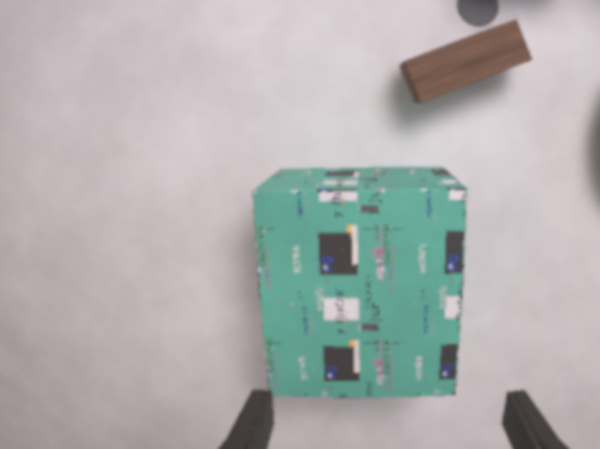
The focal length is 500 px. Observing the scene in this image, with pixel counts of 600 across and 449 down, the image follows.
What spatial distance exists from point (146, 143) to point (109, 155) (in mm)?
29

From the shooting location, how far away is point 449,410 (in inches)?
12.80

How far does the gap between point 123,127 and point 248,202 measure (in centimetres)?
9.6

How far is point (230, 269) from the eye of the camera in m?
0.319

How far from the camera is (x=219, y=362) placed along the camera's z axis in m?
0.338

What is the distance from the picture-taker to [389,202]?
21.8cm

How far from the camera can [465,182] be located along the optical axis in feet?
0.935

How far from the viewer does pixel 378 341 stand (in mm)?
236

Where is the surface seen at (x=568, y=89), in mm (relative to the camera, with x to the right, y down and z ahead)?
(162, -81, 262)

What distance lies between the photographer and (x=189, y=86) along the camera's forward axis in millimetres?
293

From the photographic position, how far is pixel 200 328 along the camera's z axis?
0.333m

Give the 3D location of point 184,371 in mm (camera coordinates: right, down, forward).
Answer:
(-85, 106, 344)
